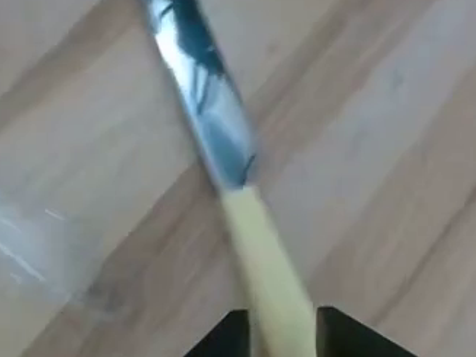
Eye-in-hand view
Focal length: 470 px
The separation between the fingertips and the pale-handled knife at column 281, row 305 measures 0.015 m.
